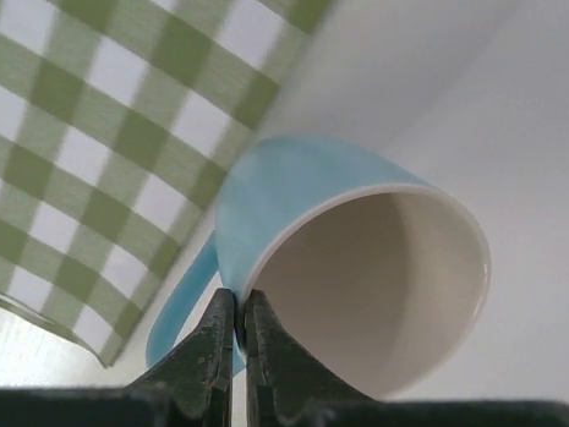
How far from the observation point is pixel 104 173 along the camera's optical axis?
25.5cm

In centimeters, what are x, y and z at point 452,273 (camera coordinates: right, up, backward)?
(6.0, -2.2, -17.6)

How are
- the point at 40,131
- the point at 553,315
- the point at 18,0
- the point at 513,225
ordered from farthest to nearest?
1. the point at 553,315
2. the point at 513,225
3. the point at 40,131
4. the point at 18,0

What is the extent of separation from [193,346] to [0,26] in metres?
0.21

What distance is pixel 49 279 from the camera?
283 mm

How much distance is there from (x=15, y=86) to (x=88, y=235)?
0.288 ft

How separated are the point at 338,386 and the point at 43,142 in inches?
9.01

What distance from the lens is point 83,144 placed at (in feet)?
0.82

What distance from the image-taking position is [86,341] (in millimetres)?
300

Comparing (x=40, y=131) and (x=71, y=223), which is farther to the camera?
(x=71, y=223)

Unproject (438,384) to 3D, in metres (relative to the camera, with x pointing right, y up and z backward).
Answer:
(0.101, -0.112, -0.313)

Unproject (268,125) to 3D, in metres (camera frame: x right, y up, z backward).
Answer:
(-0.008, 0.044, -0.244)

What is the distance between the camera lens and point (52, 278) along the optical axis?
0.28 m

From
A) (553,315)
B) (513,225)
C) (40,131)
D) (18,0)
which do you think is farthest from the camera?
(553,315)

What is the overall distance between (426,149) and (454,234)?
0.09 meters

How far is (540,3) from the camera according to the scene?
223 millimetres

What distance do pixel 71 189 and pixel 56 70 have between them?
2.49 inches

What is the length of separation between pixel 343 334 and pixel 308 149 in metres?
0.08

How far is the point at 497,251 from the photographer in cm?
27.3

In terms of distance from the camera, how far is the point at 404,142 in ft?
0.81

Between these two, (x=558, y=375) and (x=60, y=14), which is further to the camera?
(x=558, y=375)

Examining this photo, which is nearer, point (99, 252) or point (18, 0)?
point (18, 0)

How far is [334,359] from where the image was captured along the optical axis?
0.19m
